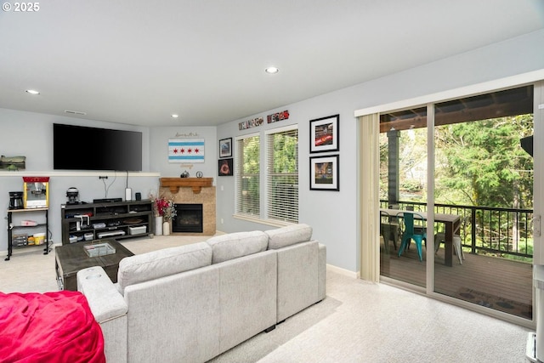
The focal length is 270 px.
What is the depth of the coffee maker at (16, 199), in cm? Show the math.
Edges: (16, 191), (16, 209)
True size ≈ 31.6 cm
Size in pixels = 209 − 191 = 18 px
Distance from the camera = focal length × true size / size in pixels = 270 × 31.6 / 18 = 474.0 cm
